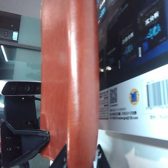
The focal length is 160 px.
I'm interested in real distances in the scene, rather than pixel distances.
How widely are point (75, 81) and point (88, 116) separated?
20mm

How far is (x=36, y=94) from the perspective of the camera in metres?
0.280

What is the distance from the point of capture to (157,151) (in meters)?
0.147

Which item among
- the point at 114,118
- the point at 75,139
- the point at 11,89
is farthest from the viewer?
the point at 11,89

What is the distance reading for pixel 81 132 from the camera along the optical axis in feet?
0.273

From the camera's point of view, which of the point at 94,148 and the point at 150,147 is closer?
the point at 94,148

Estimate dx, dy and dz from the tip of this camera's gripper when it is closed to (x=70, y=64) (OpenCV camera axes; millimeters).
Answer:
(-6, -47, -9)

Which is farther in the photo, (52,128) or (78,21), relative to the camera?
(52,128)

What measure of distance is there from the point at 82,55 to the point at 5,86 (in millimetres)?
206

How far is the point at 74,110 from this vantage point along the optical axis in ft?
0.276

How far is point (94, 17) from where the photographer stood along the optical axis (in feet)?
0.302

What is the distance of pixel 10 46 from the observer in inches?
90.16

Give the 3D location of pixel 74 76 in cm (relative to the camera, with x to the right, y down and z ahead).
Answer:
(-0.5, -0.4, 8.5)

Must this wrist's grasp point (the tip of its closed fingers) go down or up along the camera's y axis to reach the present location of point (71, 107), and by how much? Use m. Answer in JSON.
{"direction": "up", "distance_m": 0.024}

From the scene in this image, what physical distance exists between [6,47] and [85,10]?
2.478m

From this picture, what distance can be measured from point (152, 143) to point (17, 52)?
2.417m

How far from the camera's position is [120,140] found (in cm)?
21.1

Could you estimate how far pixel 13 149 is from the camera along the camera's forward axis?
231 mm

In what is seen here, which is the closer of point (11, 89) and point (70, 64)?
point (70, 64)

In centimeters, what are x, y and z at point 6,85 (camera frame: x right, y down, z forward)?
(-11.8, 0.3, 25.4)

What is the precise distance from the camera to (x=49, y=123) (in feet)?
0.655

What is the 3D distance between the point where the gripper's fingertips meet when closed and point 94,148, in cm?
1.2

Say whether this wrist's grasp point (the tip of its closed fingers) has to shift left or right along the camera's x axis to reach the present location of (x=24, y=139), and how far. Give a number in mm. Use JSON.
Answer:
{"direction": "left", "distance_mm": 82}

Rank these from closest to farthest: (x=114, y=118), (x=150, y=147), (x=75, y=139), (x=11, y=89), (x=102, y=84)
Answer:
1. (x=75, y=139)
2. (x=150, y=147)
3. (x=114, y=118)
4. (x=102, y=84)
5. (x=11, y=89)

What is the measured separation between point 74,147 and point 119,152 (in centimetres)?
15.1

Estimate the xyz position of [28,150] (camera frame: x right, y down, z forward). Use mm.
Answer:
(-75, 89, 224)
